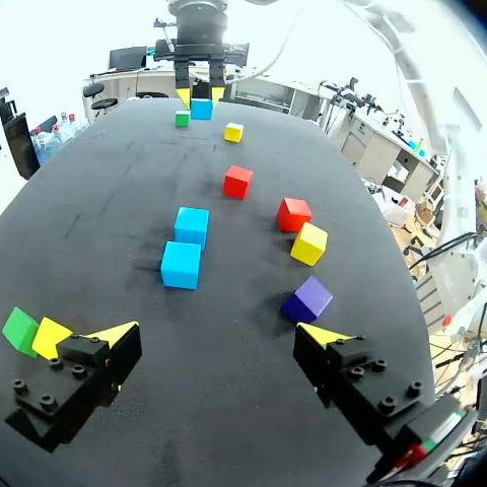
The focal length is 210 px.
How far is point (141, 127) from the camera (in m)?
0.41
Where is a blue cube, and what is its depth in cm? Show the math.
Position in the image: (181, 261)
Edge pixels: (178, 287), (182, 243)
Size in the image = √((182 - 178)² + (287 - 243)²) = 44 px
Real size ≈ 3.9 cm
Distance = focal length · real size / size in the image = 210 · 3.9 / 44 = 18.6 cm
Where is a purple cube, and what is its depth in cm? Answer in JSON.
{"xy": [309, 301], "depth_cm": 16.4}
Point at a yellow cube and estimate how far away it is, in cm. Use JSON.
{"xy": [309, 246], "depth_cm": 20.7}
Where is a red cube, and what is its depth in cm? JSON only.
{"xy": [293, 213], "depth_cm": 23.1}
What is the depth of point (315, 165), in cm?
38.6
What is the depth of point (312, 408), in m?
0.13
